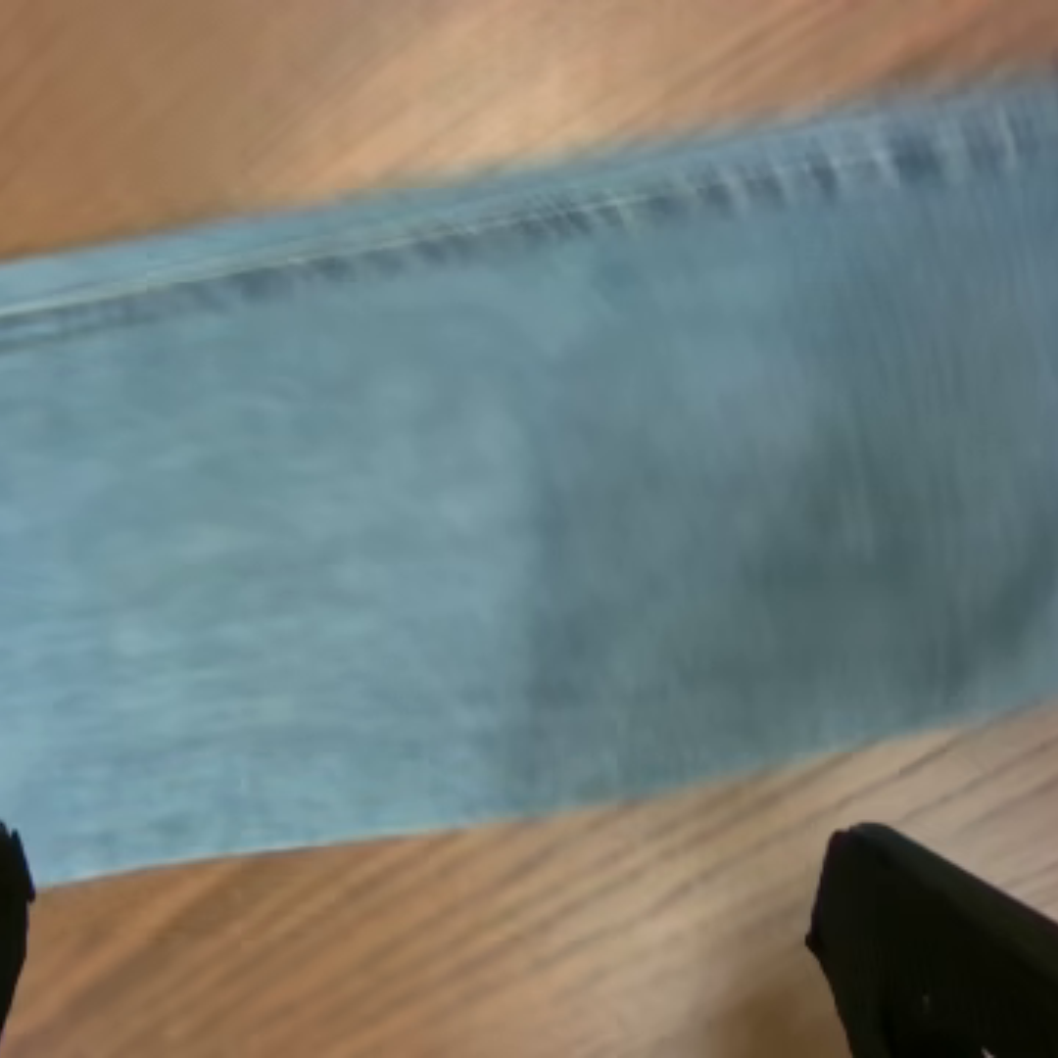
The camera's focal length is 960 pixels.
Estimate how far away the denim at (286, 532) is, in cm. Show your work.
Real size: about 18.6 cm
Opposite edges: (227, 224), (345, 839)
Apparent size = sqrt((345 - 227)^2 + (839 - 224)^2) = 626 px
Depth = focal length * real size / apparent size = 960 * 18.6 / 626 = 28.5 cm
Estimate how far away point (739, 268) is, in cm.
23.5
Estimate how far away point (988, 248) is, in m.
0.22
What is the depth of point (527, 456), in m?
0.26
